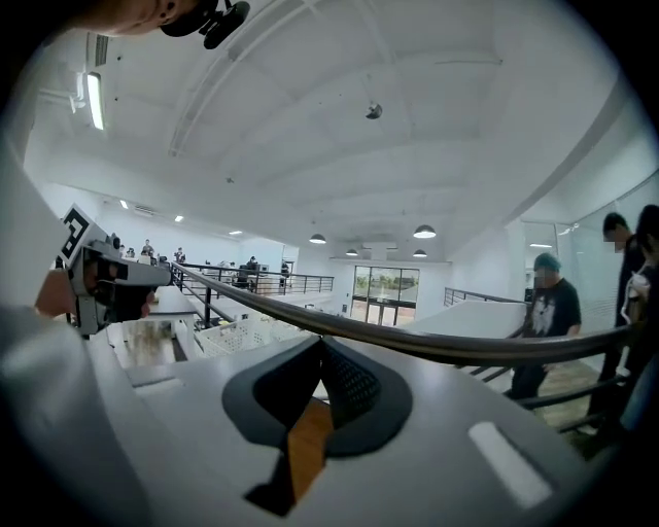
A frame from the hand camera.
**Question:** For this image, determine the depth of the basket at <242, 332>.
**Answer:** I'd say 0.56 m.

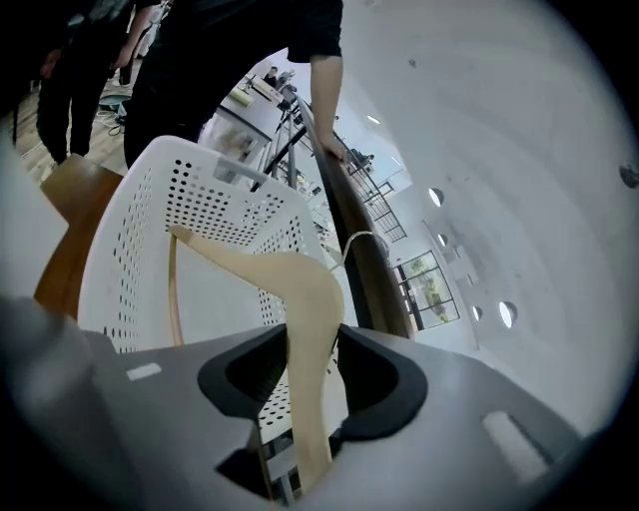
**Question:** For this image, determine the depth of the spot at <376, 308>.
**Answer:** I'd say 0.20 m.

